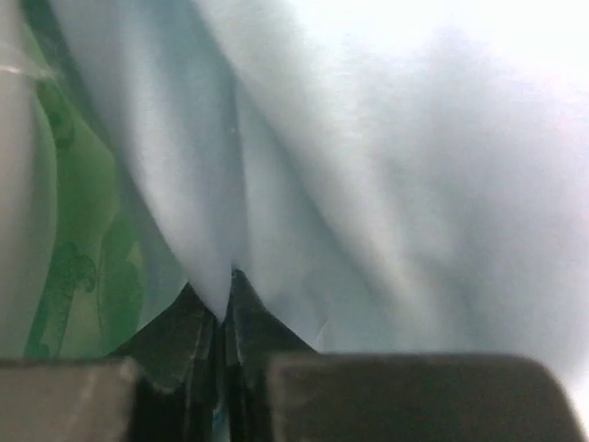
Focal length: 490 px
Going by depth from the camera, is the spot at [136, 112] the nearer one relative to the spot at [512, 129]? yes
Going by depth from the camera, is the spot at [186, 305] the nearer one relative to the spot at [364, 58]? yes
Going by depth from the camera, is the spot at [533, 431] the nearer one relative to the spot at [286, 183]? yes
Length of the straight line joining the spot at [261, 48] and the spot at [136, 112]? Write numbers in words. four centimetres
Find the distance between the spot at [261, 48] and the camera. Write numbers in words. fourteen centimetres
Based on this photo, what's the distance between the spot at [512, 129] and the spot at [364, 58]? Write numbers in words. six centimetres
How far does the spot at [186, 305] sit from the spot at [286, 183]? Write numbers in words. six centimetres
